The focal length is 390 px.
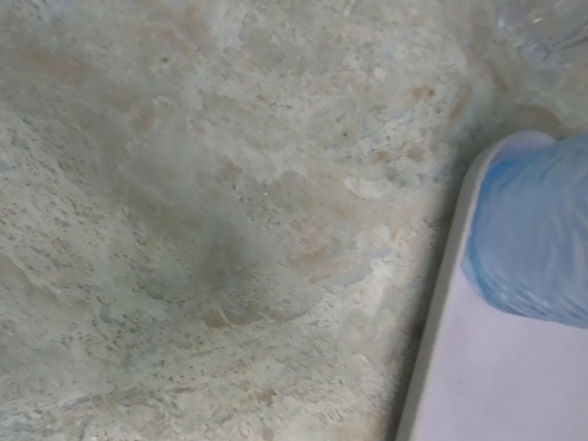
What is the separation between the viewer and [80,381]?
0.114m

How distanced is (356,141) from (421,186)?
3.6 centimetres

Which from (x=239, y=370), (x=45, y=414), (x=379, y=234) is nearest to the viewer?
(x=45, y=414)

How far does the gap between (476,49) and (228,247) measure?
0.143 metres

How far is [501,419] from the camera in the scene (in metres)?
0.187

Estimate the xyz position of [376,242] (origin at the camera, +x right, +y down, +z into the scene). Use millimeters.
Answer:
(32, 9, 168)

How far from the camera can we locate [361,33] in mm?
173

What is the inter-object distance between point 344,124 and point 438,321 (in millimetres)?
82

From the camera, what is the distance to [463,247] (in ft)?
0.554

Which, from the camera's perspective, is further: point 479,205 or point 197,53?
point 479,205

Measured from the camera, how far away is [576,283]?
0.473ft

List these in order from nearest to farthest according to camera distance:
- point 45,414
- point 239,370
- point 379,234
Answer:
point 45,414 < point 239,370 < point 379,234

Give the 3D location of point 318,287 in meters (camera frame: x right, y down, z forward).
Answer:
(0.009, 0.025, 0.155)

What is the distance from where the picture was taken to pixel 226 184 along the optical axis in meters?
0.142

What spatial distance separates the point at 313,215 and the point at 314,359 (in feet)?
0.171

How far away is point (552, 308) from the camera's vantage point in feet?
0.518

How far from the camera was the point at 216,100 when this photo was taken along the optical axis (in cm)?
14.3

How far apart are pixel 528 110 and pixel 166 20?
171 millimetres

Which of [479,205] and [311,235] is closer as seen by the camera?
[311,235]

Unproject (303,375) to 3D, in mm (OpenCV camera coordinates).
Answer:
(3, 56, 148)

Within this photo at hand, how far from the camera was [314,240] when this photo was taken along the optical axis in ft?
0.511

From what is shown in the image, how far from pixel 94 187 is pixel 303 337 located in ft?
0.296
